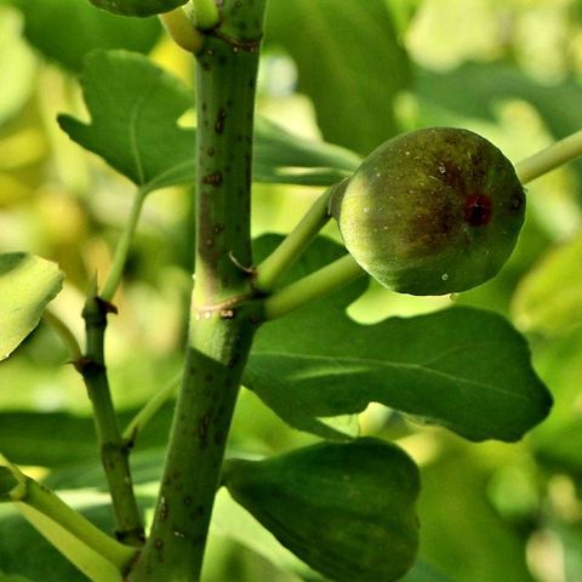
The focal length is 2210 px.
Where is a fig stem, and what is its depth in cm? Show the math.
Position in the image: (295, 243)
Edges: (257, 290), (344, 181)
Span in the image = √((344 − 257)² + (290 − 181)²) = 139 px
True span ≈ 3.1 cm
Distance from the camera = focal length × true span ÷ span in the image = 2210 × 3.1 ÷ 139 = 49.3 cm
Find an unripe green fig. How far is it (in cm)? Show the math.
Position in the image: (432, 212)
Edges: (340, 227), (524, 195)
Span in the image = √((524 − 340)² + (227 − 195)²) = 187 px
True span ≈ 3.8 cm
Distance from the camera = focal length × true span ÷ span in the image = 2210 × 3.8 ÷ 187 = 44.9 cm
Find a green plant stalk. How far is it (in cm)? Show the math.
Position in the image: (108, 423)
Edges: (91, 292), (130, 545)
Span in the image = √((130 − 91)² + (545 − 292)²) = 256 px
True span ≈ 6.1 cm
Distance from the camera = focal length × true span ÷ span in the image = 2210 × 6.1 ÷ 256 = 52.7 cm
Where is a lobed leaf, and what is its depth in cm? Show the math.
Position in the image: (397, 365)
Edges: (254, 346), (545, 387)
Span in the image = √((545 − 254)² + (387 − 346)²) = 294 px
True span ≈ 7.5 cm
Distance from the camera = focal length × true span ÷ span in the image = 2210 × 7.5 ÷ 294 = 56.4 cm
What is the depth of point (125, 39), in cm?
70.7
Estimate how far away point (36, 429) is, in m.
0.69
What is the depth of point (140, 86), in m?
0.60
